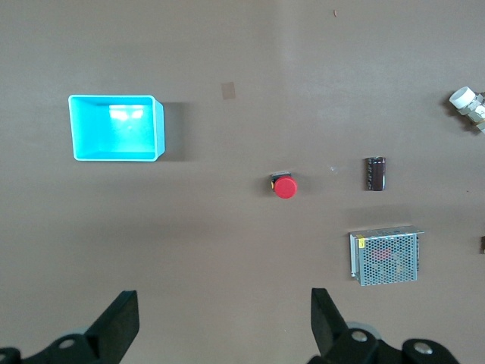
* **the red cap at (285, 185) span across:** 4 centimetres.
